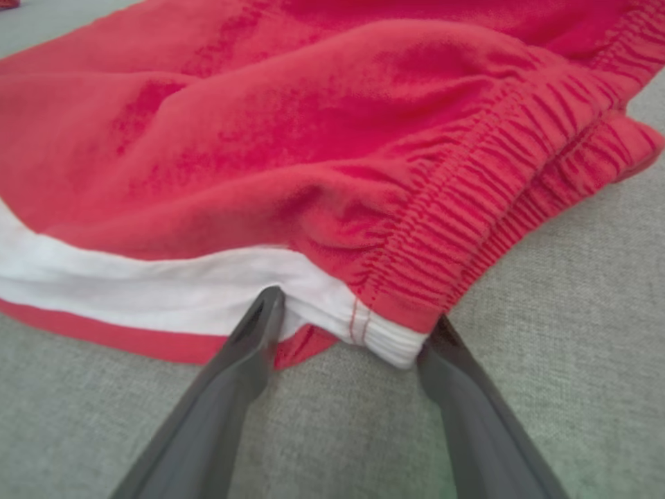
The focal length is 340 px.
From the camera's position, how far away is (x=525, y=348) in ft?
0.292

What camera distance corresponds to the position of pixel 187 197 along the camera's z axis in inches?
3.82

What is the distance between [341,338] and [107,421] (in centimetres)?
6.4

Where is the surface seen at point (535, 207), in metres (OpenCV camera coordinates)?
(0.053, -0.011, 0.086)

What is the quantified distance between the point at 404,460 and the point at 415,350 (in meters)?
0.026

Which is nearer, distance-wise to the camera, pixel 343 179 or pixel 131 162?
pixel 343 179

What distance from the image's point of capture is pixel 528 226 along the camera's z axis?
8.8cm

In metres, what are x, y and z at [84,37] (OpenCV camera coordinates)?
(-0.106, -0.091, 0.145)

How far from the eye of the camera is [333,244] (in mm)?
82

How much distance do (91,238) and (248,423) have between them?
66 millimetres

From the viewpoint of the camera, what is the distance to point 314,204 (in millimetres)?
84

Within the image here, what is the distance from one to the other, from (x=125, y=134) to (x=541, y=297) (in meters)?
0.140

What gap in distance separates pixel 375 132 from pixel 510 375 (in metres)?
0.072

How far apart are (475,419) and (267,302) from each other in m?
0.054

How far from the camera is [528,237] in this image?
4.26 inches

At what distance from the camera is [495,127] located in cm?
7.4

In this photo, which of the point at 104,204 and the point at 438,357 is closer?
the point at 438,357

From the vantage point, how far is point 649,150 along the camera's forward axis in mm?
78

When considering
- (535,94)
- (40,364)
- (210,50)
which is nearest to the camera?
(535,94)

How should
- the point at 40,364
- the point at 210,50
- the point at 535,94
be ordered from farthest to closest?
the point at 210,50 → the point at 40,364 → the point at 535,94

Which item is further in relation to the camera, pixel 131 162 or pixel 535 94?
pixel 131 162

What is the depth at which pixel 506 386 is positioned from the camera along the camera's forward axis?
0.084 m

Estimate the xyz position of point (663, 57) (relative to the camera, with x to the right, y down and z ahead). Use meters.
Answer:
(0.086, -0.050, 0.080)
